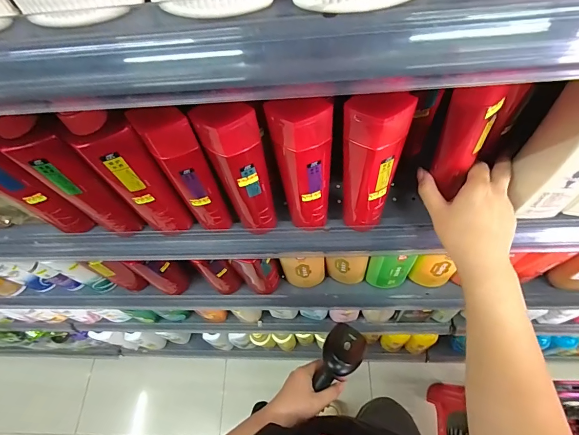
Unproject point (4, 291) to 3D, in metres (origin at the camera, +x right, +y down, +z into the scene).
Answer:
(-0.670, 0.173, 0.797)

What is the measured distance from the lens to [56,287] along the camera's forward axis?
79.2cm

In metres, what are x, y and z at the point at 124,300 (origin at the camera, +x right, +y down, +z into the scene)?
(-0.416, 0.210, 0.853)

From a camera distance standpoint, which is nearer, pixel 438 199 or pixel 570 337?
pixel 438 199

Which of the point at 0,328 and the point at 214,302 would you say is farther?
the point at 0,328

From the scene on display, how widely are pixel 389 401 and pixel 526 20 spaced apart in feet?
3.10

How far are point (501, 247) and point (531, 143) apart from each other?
0.410 ft

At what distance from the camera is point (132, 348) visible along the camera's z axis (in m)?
1.32

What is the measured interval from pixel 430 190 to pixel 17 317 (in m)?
1.28

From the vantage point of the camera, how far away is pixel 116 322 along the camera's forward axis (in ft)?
3.60

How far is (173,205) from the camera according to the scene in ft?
1.36

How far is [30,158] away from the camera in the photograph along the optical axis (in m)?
0.32

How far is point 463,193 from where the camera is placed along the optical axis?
379mm

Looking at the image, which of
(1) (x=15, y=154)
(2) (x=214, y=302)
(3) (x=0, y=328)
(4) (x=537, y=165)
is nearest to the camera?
(1) (x=15, y=154)

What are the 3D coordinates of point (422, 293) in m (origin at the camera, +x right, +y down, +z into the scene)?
(0.290, 0.166, 0.741)

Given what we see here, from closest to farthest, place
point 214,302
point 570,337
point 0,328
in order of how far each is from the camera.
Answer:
1. point 214,302
2. point 570,337
3. point 0,328

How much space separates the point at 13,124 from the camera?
307mm

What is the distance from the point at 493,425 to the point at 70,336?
135.7cm

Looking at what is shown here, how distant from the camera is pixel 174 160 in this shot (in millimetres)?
330

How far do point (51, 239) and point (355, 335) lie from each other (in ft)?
1.60

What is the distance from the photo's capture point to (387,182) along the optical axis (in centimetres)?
36.0

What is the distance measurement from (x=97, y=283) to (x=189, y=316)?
390 millimetres

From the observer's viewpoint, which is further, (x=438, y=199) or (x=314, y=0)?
(x=438, y=199)
